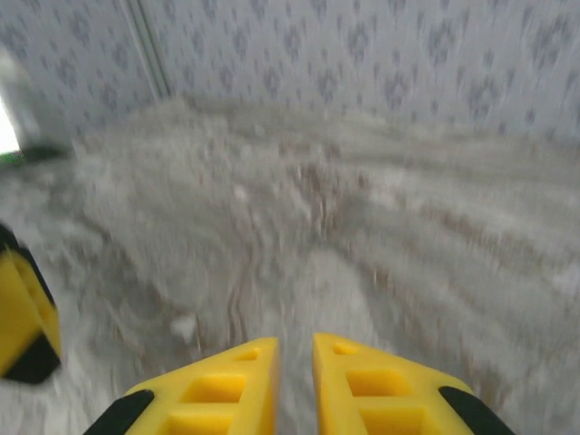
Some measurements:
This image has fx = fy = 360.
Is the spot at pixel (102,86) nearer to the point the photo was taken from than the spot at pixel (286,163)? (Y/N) N
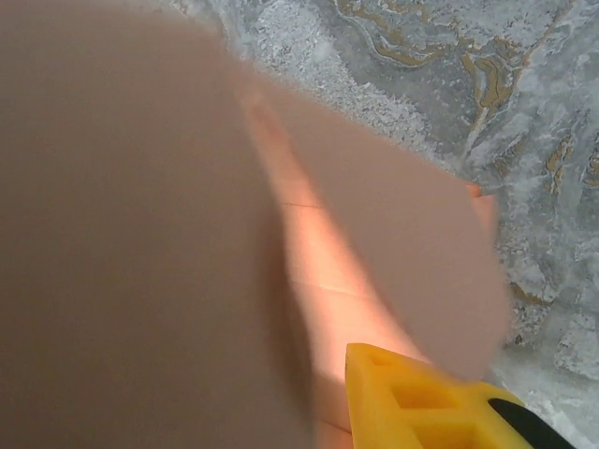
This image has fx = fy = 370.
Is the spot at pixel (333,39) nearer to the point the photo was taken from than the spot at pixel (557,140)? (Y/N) N
